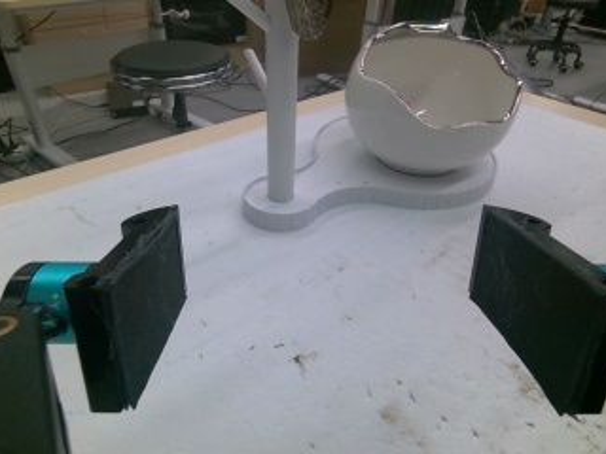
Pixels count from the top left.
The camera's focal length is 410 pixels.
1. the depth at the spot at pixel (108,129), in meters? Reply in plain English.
The distance between the lens and the spot at pixel (108,129) is 1.864 meters.
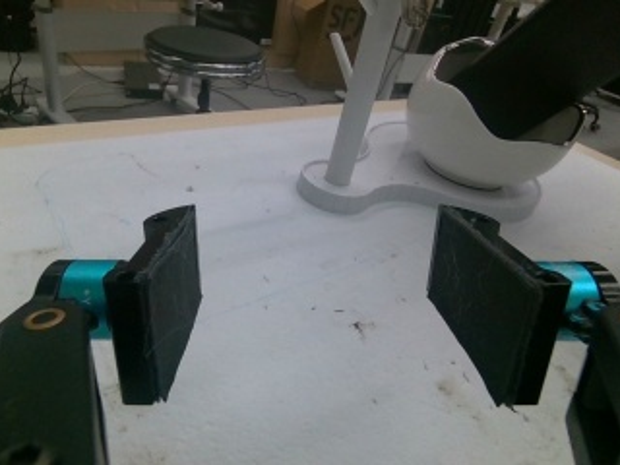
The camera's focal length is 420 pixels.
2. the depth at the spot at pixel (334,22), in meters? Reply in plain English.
The distance between the lens and the spot at pixel (334,22) is 2.394 meters.
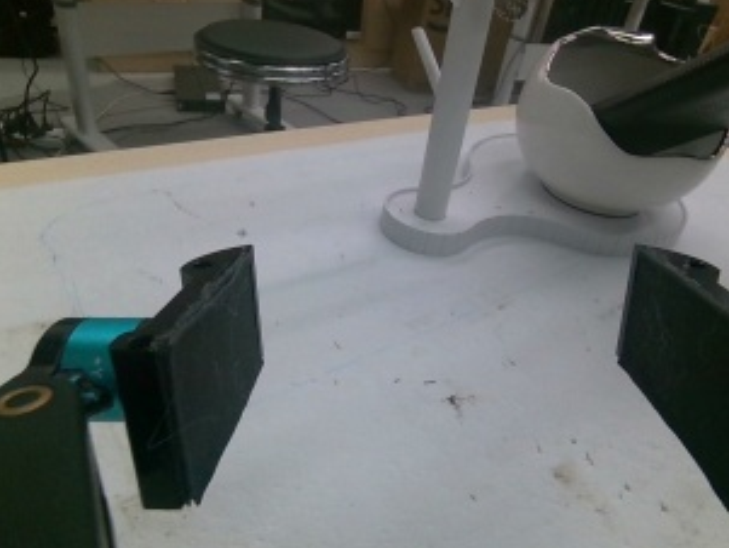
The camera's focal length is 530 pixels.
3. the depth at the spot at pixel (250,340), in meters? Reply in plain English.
The distance between the lens and the spot at pixel (250,340) is 0.103 meters.
